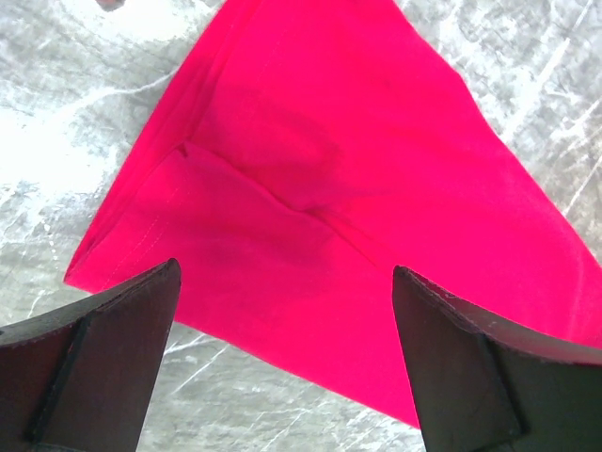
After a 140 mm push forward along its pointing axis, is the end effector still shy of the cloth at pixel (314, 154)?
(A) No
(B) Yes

(A)

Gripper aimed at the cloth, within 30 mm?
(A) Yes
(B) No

(A)

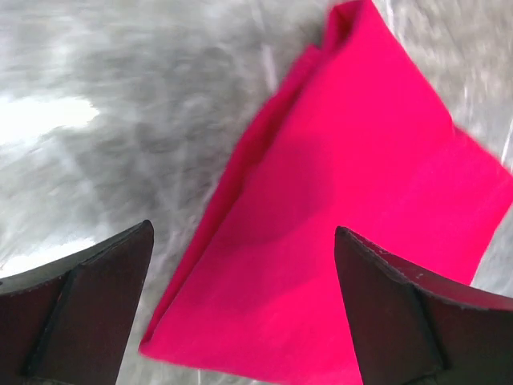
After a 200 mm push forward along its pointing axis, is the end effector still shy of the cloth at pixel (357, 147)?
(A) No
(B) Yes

(A)

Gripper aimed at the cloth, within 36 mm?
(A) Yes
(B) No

(B)

